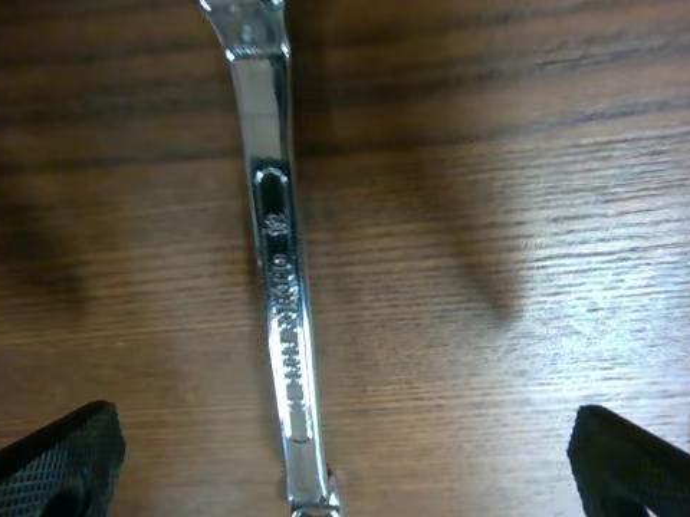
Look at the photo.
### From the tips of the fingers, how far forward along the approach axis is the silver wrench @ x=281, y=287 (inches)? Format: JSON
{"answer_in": 0.7}

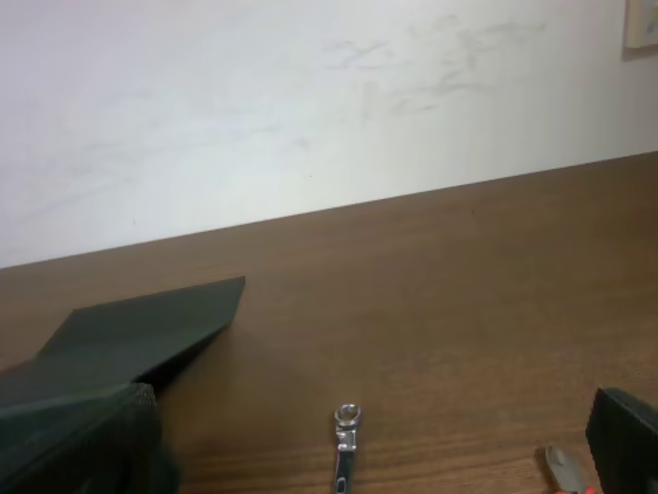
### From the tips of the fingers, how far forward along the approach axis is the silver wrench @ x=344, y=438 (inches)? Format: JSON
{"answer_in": 5.6}

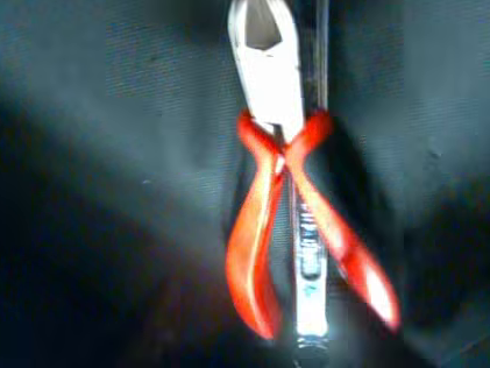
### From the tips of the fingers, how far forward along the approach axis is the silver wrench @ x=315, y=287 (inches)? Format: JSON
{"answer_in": 0.9}

